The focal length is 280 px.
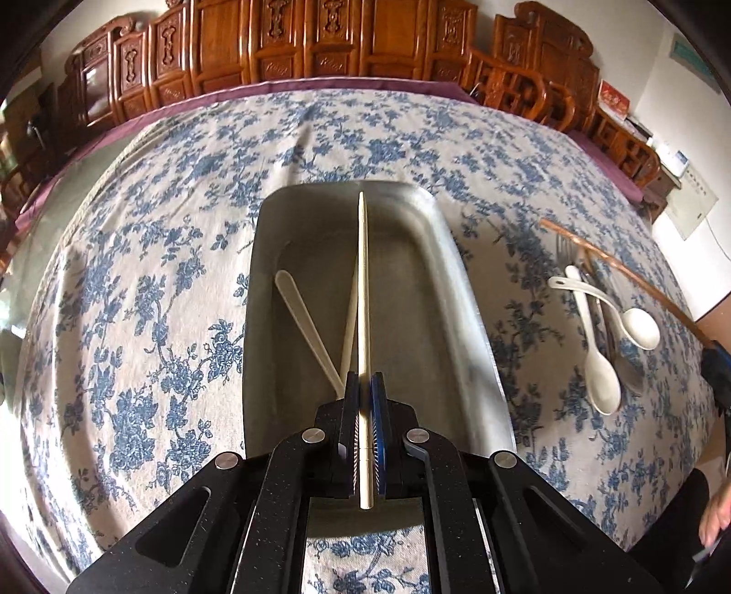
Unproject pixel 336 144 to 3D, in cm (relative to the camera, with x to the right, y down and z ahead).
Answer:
(-3.6, -21.3, 31.3)

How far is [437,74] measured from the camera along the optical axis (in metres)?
0.85

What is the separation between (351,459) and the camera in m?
0.07

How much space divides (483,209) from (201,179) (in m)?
0.33

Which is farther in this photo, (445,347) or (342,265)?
(342,265)

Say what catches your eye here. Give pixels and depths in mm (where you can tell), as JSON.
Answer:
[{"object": "blue floral cloth", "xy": [160, 274], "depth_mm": 201}, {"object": "cream fork", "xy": [306, 320], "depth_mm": 186}, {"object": "metal fork", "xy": [567, 249], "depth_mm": 260}, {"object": "cream chopstick", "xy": [362, 274]}, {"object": "brown chopstick", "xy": [626, 270]}, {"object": "metal tray", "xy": [462, 293], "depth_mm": 157}]

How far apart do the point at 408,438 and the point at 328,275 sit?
0.15m

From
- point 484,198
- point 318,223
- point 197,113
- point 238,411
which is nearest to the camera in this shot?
point 238,411

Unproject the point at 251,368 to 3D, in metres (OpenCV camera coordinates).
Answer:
(-0.056, 0.028, 0.129)

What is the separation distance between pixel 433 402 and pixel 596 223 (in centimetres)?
38.7

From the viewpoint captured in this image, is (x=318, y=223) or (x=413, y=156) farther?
(x=413, y=156)

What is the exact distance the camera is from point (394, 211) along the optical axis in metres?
0.21

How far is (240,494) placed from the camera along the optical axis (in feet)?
0.19

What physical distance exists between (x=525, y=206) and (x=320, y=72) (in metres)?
1.05

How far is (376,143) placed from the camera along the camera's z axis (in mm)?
321

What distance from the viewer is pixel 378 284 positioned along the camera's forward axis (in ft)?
0.69

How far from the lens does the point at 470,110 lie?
44.9cm

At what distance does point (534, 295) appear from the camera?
222 millimetres
